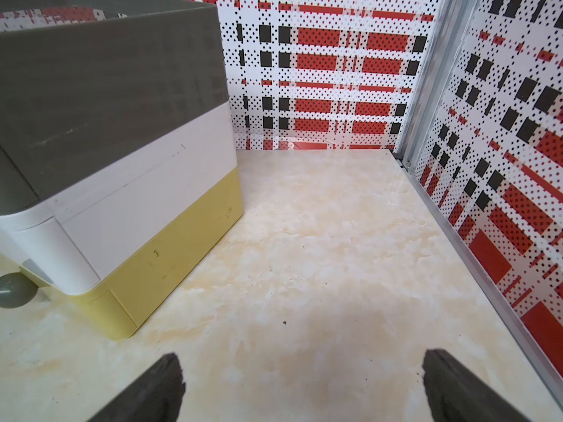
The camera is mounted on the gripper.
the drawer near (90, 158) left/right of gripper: left
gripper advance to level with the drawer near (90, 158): 10 cm
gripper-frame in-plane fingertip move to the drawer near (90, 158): left 13 cm; up 5 cm
